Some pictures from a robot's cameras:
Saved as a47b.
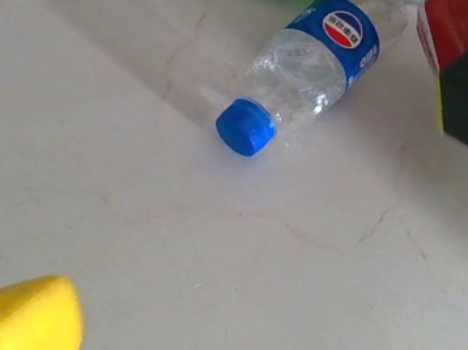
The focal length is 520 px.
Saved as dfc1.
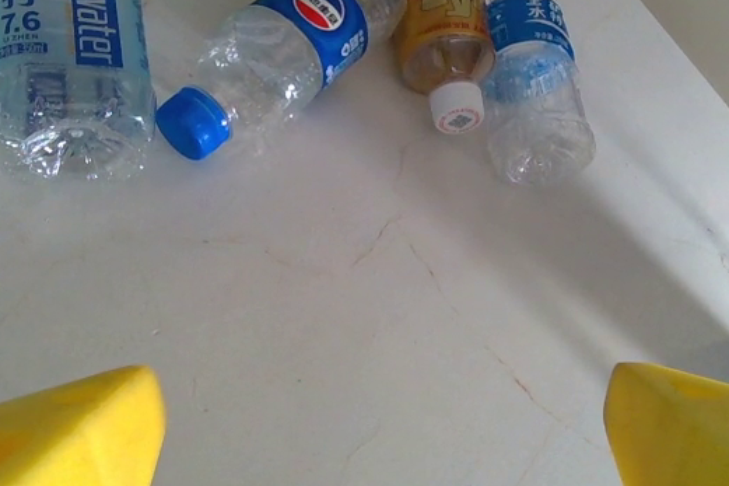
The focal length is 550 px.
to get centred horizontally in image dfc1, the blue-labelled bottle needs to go right.
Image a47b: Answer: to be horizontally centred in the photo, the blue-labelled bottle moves left.
